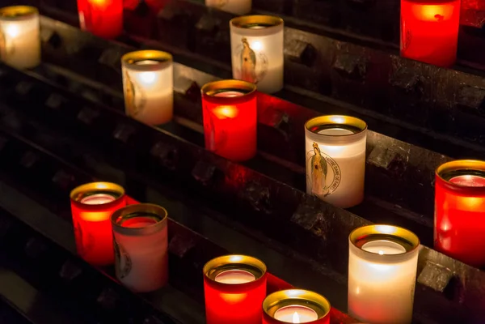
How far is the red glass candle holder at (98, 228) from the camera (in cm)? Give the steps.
Edge pixels: (97, 181), (97, 265)
True span ≈ 8.6 cm
Span in the image = 265 − 181 = 84 px
Focal length ≈ 1750 px
Depth = focal length × true span / span in the image = 1750 × 8.6 / 84 = 179.2 cm
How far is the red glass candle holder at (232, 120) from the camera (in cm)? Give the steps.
Edge pixels: (229, 79), (229, 159)
True span ≈ 8.4 cm
Span in the image = 159 − 79 = 80 px
Depth = focal length × true span / span in the image = 1750 × 8.4 / 80 = 183.8 cm
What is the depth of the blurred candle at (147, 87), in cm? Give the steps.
Edge pixels: (147, 49), (147, 124)
True span ≈ 8.2 cm
Span in the image = 124 − 49 = 75 px
Depth = focal length × true span / span in the image = 1750 × 8.2 / 75 = 191.3 cm
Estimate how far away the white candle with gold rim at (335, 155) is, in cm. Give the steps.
Edge pixels: (335, 114), (336, 206)
True span ≈ 9.0 cm
Span in the image = √((336 − 335)² + (206 − 114)²) = 92 px
Depth = focal length × true span / span in the image = 1750 × 9.0 / 92 = 171.2 cm
